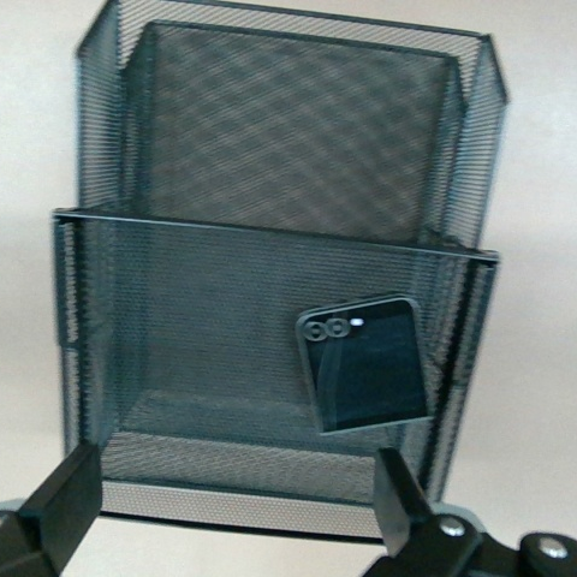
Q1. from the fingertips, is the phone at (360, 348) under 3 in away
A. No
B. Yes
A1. A

